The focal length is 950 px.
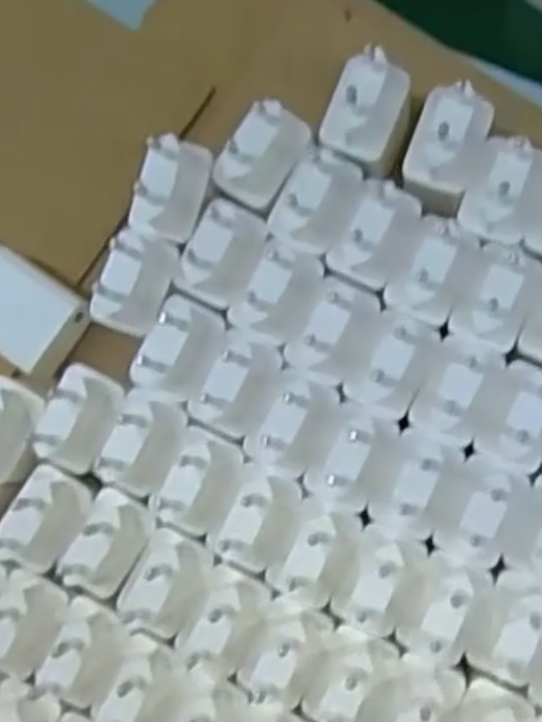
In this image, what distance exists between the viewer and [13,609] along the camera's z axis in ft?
1.175

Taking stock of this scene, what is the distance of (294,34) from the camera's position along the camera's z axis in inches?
16.80

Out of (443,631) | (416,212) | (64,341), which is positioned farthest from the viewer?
(64,341)

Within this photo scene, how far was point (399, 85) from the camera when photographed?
375 millimetres

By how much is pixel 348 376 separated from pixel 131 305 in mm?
89

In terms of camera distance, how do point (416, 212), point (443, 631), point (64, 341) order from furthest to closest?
point (64, 341), point (416, 212), point (443, 631)

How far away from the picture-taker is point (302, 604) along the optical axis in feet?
1.193

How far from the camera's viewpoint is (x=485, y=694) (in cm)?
34.9

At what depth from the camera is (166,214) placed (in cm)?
38.2

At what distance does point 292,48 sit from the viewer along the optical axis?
16.83 inches

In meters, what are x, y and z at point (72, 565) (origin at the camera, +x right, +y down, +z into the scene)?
(-0.073, 0.076, 0.356)

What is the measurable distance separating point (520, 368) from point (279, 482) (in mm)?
103

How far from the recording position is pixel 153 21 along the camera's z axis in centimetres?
44.9

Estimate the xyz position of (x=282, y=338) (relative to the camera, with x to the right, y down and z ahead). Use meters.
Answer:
(0.005, -0.009, 0.376)

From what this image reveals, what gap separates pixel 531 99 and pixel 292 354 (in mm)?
163

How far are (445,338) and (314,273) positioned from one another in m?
0.058

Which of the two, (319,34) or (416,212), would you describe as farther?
(319,34)

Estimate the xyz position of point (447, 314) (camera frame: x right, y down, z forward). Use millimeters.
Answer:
(69, -18, 369)

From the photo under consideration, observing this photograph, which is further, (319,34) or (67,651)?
(319,34)

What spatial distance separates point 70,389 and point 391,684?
0.547 ft

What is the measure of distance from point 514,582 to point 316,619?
3.05 inches

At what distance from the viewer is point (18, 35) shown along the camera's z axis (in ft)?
2.158
